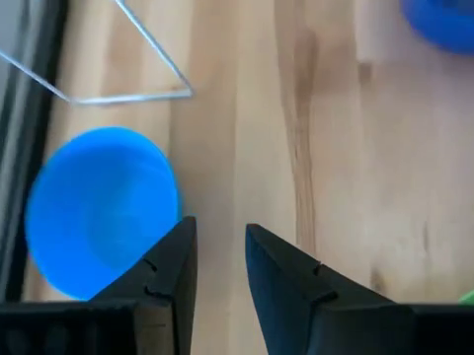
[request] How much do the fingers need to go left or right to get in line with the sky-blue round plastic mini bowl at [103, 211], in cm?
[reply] I'd say 8.6 cm left.
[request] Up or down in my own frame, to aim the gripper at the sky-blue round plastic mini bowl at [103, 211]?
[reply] It's down in the gripper's frame.
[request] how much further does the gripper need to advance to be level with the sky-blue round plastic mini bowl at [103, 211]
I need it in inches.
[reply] 5.8 in ahead.
